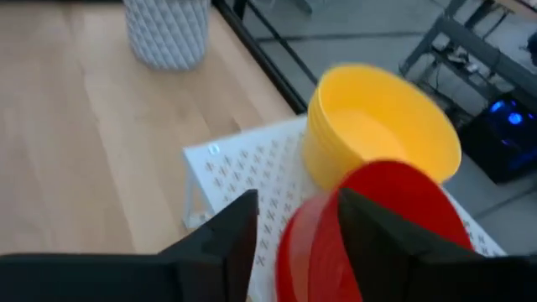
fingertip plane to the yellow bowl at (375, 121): 152 mm
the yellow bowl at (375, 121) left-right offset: 88 mm to the right
